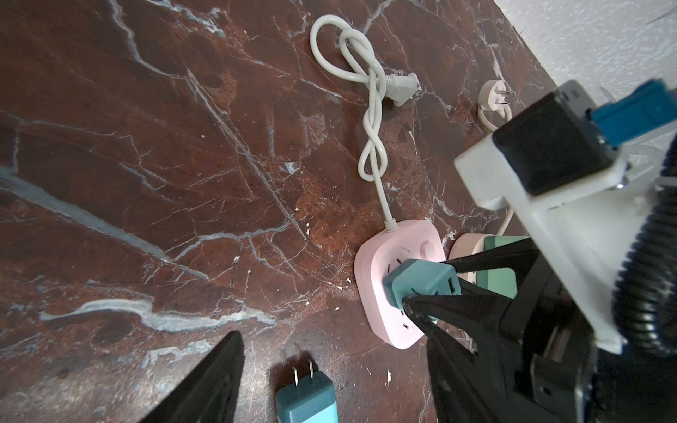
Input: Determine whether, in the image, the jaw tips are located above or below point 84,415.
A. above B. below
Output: A. above
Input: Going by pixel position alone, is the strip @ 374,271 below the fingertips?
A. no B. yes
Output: A. no
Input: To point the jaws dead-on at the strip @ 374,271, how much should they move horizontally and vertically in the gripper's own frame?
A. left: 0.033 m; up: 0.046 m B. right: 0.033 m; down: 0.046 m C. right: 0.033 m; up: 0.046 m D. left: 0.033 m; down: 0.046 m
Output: B. right: 0.033 m; down: 0.046 m
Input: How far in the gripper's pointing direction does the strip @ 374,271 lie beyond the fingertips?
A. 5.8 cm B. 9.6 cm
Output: B. 9.6 cm
